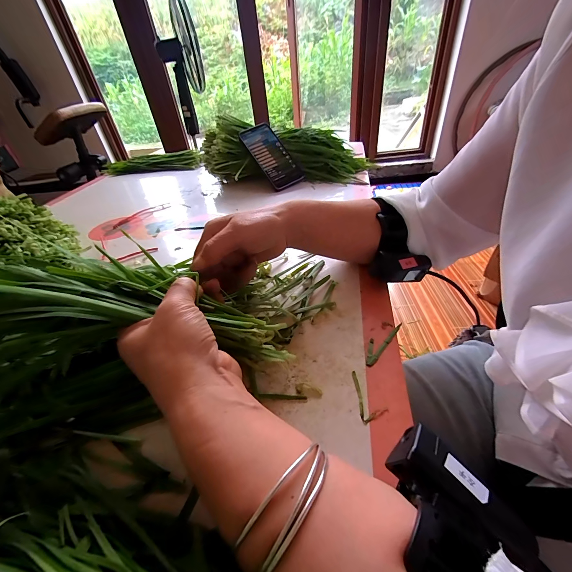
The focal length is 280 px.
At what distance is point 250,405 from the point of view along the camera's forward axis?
0.166 meters

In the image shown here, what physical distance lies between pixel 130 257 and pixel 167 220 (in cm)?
12.9

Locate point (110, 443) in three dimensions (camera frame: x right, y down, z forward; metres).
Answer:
(-0.138, 0.123, 0.217)

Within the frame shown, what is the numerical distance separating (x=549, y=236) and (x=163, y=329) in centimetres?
26.9

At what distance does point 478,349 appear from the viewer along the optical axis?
374 mm

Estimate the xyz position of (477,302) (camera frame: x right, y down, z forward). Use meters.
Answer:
(0.879, 0.076, 1.268)

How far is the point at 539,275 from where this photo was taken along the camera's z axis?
0.195m

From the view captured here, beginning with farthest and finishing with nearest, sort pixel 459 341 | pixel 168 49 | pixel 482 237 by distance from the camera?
pixel 168 49
pixel 459 341
pixel 482 237

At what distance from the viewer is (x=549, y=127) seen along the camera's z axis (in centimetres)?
19.4

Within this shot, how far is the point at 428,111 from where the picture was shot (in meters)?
1.987

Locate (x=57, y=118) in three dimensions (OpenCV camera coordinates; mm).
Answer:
(-1240, -906, 1500)

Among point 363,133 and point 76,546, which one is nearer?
point 76,546

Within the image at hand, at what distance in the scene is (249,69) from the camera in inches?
68.24

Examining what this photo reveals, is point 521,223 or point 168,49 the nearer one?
point 521,223

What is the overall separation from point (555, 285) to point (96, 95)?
103.26 inches

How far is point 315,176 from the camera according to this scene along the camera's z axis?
61.6 centimetres

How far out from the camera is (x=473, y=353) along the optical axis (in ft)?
1.200

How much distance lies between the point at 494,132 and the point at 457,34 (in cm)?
216.8

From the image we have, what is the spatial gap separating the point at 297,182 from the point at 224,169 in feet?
0.550

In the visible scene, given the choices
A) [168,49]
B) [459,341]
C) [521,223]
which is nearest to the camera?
[521,223]

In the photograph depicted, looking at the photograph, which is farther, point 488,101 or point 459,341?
point 488,101

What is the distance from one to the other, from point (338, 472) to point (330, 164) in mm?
613

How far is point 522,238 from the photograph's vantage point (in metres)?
0.217
